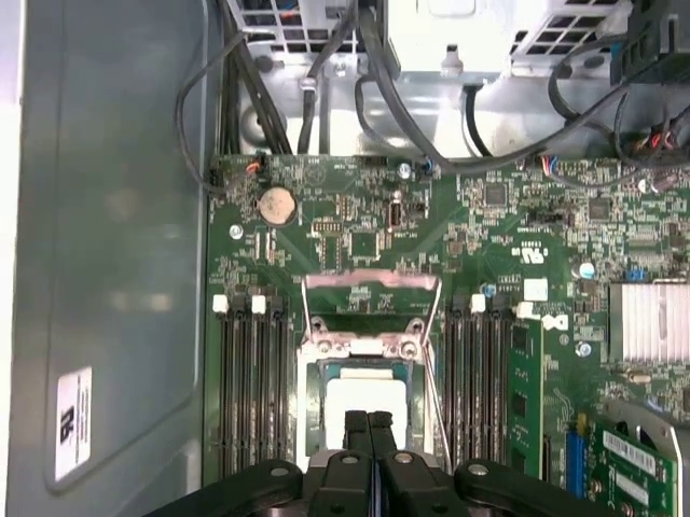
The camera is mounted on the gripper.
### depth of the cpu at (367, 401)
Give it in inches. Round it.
9 inches

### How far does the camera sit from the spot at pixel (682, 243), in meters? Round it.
0.24 meters

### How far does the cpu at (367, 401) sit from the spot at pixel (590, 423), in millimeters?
115 millimeters

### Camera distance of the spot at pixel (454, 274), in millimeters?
239 millimeters

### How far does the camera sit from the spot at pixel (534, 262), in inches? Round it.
9 inches

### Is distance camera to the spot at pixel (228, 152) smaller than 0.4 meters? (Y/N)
Y

